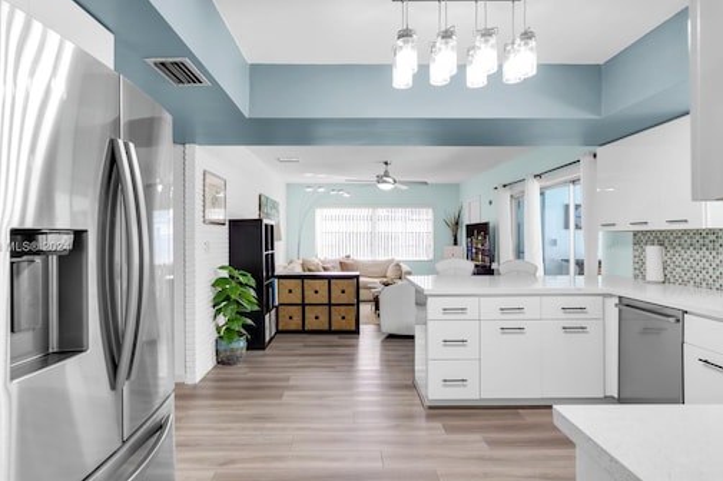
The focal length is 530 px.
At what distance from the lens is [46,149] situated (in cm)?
102

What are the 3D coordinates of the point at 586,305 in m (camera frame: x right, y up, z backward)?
(1.59, -0.46, -3.80)

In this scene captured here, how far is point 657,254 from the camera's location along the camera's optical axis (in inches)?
162

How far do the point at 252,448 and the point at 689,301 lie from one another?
2589 mm

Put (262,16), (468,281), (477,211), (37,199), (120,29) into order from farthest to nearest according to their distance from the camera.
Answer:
(477,211), (468,281), (262,16), (120,29), (37,199)

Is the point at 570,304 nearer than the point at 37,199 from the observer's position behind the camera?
No

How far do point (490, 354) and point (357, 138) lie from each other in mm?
2030

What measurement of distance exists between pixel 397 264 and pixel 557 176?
4.49 m

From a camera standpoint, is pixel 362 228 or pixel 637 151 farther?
pixel 362 228

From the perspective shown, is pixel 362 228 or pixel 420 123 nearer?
pixel 420 123

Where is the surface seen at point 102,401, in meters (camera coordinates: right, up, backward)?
(-0.61, -0.38, -1.22)

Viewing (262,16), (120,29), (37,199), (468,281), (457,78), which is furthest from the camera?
(468,281)

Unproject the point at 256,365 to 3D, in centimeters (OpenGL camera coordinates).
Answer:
(-103, -123, -516)

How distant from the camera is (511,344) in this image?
12.4ft

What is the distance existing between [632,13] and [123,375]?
3.09 meters

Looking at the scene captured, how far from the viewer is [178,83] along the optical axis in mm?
2894

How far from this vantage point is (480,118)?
374 centimetres

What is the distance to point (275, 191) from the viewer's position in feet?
31.1

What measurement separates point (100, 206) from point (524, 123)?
10.9 feet

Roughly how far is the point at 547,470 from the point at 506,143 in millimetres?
2857

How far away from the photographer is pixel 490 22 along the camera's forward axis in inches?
122

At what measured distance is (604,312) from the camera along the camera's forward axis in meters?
3.79

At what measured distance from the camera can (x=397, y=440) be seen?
127 inches
